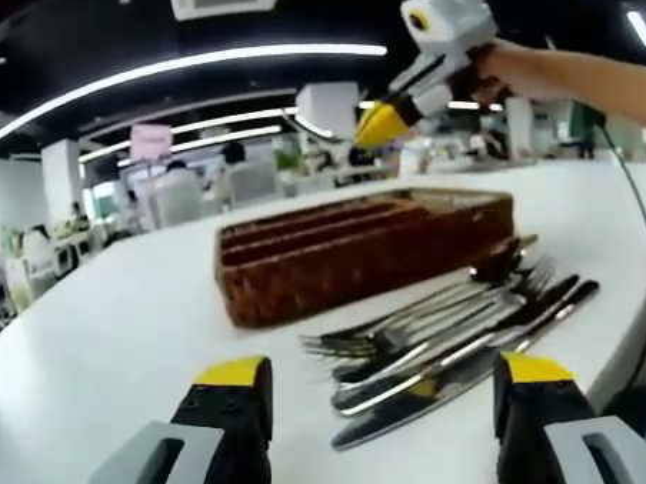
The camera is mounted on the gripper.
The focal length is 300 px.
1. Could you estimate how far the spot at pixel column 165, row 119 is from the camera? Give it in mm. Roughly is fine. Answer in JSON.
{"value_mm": 4302}
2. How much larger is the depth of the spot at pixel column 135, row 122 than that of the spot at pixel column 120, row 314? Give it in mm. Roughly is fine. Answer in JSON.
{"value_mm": 3709}
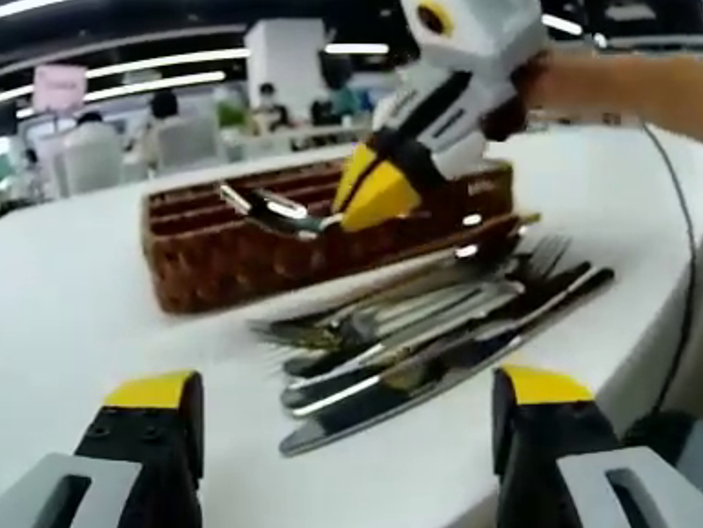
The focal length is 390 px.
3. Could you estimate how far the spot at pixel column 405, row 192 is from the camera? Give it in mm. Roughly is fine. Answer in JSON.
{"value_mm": 215}
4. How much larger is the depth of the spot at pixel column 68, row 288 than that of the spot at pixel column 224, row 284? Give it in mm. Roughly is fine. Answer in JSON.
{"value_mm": 39}
